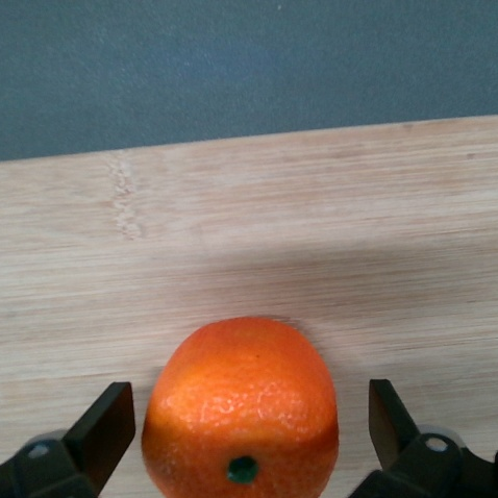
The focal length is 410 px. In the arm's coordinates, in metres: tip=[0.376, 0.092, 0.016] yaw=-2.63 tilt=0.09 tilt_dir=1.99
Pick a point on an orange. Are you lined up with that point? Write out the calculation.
Orange: pixel (242, 401)
Spot straight below the gripper: (252, 407)
Error right in the image ~ 0.001 m
Error up in the image ~ 0.026 m
Image right, in the arm's axes = (cos(yaw), sin(yaw)) = (cos(-2.63), sin(-2.63)) = (-0.872, -0.490)
Image up, in the arm's axes = (-sin(yaw), cos(yaw)) = (0.490, -0.872)
Move = error right * image right + error up * image up = 0.001 * (-0.872, -0.490) + 0.026 * (0.490, -0.872) = (0.012, -0.023) m
Goal = tip + move = (0.376, 0.092) + (0.012, -0.023) = (0.388, 0.069) m
Length of the move = sqrt(0.012**2 + (-0.023)**2) = 0.026 m
Lined up (within 0.02 m)? 0.026 >= 0.02, so no
